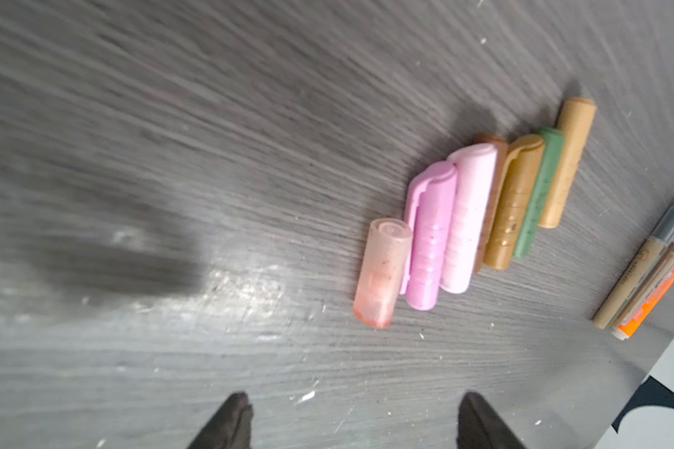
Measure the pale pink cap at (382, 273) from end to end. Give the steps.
Real size ≈ 3.8 cm
Opposite edges: (371, 326), (394, 219)
Apparent size = √((394 - 371)² + (326 - 219)²) = 109 px
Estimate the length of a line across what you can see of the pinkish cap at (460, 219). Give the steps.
Real size ≈ 5.7 cm
Opposite edges: (446, 291), (475, 144)
Apparent size = √((475 - 446)² + (291 - 144)²) = 150 px
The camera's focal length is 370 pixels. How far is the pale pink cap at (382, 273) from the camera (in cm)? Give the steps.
Distance = focal length × real size / apparent size = 370 × 3.8 / 109 = 12.9 cm
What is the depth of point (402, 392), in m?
0.197
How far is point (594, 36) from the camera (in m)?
0.155
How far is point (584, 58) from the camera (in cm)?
15.8
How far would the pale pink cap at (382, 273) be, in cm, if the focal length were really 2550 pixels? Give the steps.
Distance = focal length × real size / apparent size = 2550 × 3.8 / 109 = 88.9 cm
